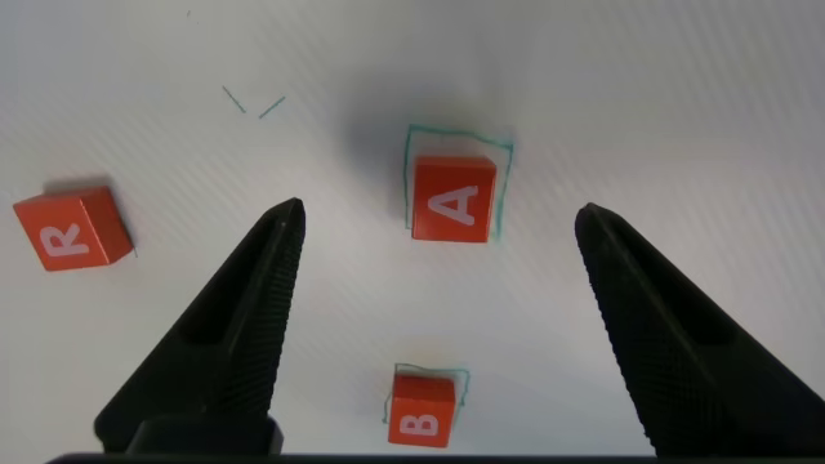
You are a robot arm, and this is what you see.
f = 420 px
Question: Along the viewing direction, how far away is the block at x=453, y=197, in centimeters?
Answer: around 15.2 cm

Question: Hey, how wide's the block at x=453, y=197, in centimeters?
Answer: around 2.9 cm

